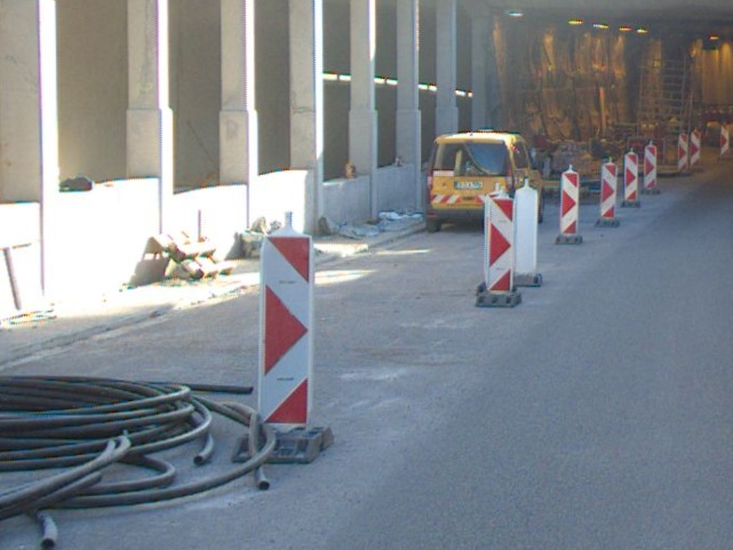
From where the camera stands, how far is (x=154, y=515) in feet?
28.4

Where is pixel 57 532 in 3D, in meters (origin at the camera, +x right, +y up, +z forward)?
(-1.27, -1.02, 8.07)

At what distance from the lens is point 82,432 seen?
1027cm

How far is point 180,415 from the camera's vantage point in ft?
35.1

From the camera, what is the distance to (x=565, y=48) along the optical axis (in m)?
58.7

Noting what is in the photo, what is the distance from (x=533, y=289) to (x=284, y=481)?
13388 millimetres

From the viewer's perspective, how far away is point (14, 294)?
18.6 m

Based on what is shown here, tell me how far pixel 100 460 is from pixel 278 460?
93cm

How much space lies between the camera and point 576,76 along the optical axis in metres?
60.6

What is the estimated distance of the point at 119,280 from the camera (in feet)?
72.5

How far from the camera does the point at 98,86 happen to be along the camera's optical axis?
35225 millimetres

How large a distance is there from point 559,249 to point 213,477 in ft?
67.0

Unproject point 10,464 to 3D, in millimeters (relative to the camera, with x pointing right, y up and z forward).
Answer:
(-1729, -890, 9580)

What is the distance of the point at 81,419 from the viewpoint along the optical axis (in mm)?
10353

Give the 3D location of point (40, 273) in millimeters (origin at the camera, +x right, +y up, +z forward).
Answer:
(-3233, 19, 19390)
